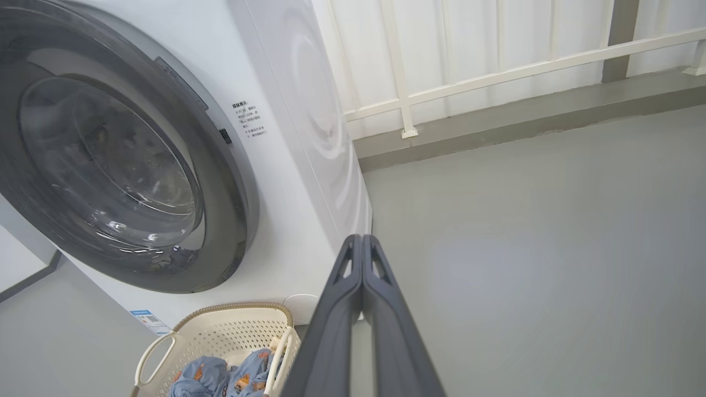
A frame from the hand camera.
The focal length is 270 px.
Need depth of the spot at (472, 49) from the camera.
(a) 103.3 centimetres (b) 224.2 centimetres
(a)

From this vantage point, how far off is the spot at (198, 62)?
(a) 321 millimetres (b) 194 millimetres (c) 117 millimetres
(a)

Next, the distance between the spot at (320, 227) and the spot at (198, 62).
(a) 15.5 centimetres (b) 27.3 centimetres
(b)

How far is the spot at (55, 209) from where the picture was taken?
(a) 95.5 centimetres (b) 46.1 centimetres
(b)

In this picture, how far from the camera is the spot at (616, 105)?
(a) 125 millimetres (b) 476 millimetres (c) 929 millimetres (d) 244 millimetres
(c)

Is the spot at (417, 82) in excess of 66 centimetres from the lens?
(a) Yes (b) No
(a)

